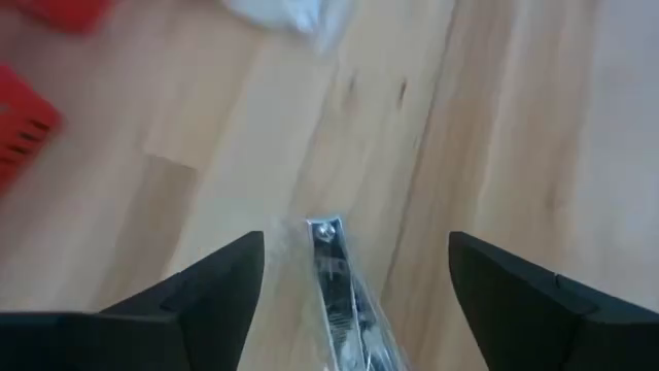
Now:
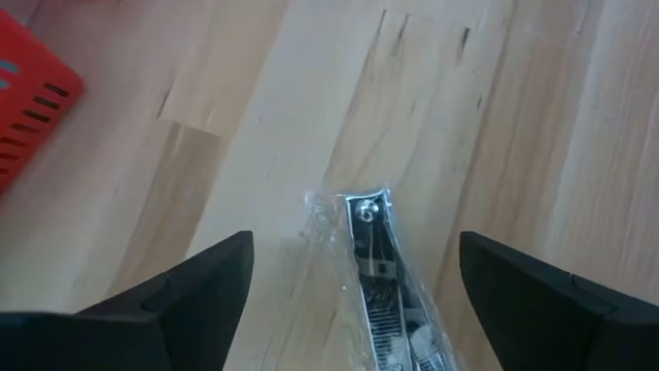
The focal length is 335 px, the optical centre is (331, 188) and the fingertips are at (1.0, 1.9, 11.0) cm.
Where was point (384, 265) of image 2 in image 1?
[340, 276]
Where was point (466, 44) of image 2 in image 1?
[404, 94]
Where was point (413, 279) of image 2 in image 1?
[364, 288]
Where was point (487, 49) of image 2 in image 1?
[421, 99]
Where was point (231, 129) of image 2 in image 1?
[204, 163]
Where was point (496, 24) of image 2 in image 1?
[427, 79]
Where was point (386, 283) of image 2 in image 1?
[342, 291]
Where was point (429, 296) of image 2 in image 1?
[377, 301]
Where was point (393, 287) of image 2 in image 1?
[348, 293]
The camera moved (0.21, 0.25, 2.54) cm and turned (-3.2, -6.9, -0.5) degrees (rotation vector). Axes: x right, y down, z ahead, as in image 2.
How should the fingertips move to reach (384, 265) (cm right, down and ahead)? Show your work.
In image 1: (340, 276)
Lens distortion: small
Corrected for the turn = (340, 276) rotated by (3.2, 6.9, 0.5) degrees = (380, 257)
Disparity in y = 257 - 265 = -8 px, too small to triangulate
Depth ≈ 12.6 cm
Right of the camera = (x - centre x) * depth / focal length = (384 - 331) * 12.6 / 335 = 2.0 cm
Down from the camera = (y - centre y) * depth / focal length = (265 - 188) * 12.6 / 335 = 2.9 cm
Offset = (right, down, depth) - fingertips = (2.0, 2.9, 12.6) - (1.0, 1.9, 11.0) = (1.0, 1.0, 1.6) cm
Between the fingers? maybe
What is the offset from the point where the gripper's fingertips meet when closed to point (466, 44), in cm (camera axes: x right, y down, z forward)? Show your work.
In image 1: (404, 94)
Lens distortion: small
Corrected for the turn = (404, 94) rotated by (3.2, 6.9, 0.5) degrees = (450, 71)
Disparity in y = 71 - 44 = 27 px
Pixels from centre = 71 - 188 = -117 px
Depth = (focal length * move down - pixels from centre * move ahead) / disparity = (335 * 0.25 - (-117) * 2.54) / 27 = (83.75 - (-297.18)) / 27 = 380.93 / 27 = 14.1 cm
Right of the camera = (x - centre x) * depth / focal length = (466 - 331) * 14.1 / 335 = 5.7 cm
Down from the camera = (y - centre y) * depth / focal length = (44 - 188) * 14.1 / 335 = -6.1 cm
Offset = (right, down, depth) - fingertips = (5.7, -6.1, 14.1) - (1.0, 1.9, 11.0) = (4.7, -8.0, 3.1) cm
Between the fingers? no
